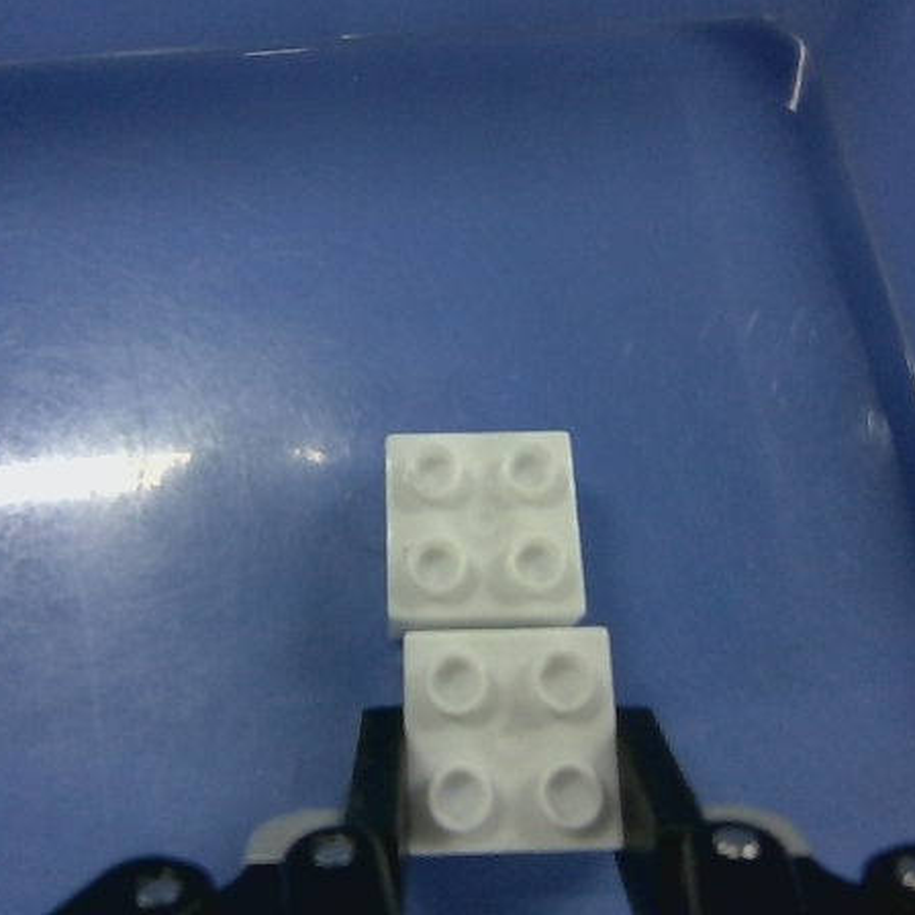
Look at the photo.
How far are the tips of the gripper jaws from the block at (511, 771)? 2 cm
